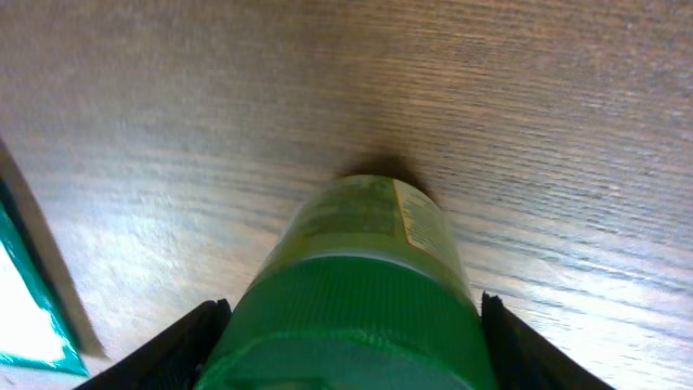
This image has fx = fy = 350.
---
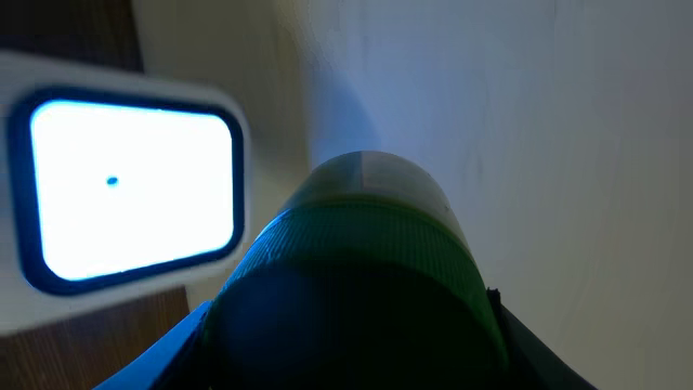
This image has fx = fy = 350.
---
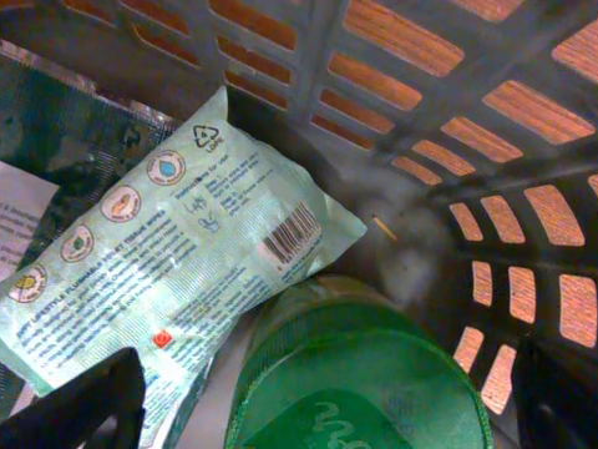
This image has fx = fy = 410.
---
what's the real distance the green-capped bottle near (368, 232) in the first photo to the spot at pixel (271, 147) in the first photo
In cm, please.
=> I get 7.1 cm.
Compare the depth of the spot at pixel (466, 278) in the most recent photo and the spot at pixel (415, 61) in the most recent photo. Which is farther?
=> The spot at pixel (466, 278) in the most recent photo is the farther one.
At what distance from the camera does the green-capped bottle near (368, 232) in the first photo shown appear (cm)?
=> About 8.8 cm from the camera.
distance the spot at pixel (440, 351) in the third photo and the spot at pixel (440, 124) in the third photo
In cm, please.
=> That's roughly 5.9 cm.
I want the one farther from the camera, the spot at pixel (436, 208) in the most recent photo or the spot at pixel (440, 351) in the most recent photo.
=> The spot at pixel (436, 208) in the most recent photo, by depth.
